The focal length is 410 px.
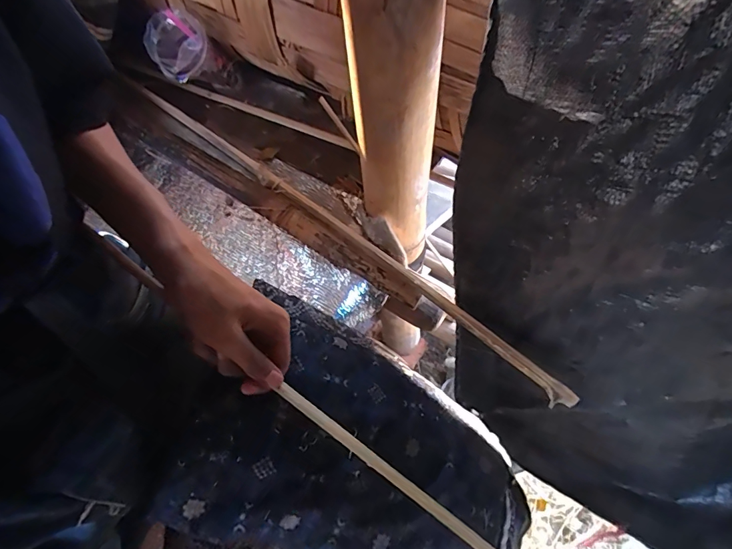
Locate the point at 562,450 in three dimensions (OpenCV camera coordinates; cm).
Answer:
(25.5, 22.9, 53.8)

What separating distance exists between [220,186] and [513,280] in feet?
1.436

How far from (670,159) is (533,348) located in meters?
0.241

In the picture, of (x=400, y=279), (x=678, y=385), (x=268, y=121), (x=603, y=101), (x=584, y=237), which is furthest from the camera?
(x=268, y=121)

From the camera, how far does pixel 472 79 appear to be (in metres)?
0.435

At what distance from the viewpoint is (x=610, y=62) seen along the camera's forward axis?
268mm

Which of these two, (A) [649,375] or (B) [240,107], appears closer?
(A) [649,375]

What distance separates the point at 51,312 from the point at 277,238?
12.71 inches

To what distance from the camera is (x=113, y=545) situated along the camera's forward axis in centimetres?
38.2

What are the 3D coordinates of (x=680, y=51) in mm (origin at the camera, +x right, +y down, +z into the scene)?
(182, -129, 240)

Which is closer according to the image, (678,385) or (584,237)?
(584,237)

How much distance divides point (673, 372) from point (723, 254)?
131 mm

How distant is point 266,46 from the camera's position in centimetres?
57.6

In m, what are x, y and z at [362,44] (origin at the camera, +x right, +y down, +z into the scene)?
(-0.002, -0.183, 0.330)

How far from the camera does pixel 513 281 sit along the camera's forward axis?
0.412 m

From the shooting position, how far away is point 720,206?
0.273m

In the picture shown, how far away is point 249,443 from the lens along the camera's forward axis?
33.2cm

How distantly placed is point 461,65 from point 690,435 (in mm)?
436

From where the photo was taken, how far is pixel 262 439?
0.336 m

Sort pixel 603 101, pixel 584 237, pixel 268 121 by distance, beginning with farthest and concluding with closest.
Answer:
pixel 268 121 > pixel 584 237 > pixel 603 101

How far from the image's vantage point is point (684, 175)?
273mm

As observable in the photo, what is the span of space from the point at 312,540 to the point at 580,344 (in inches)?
12.05
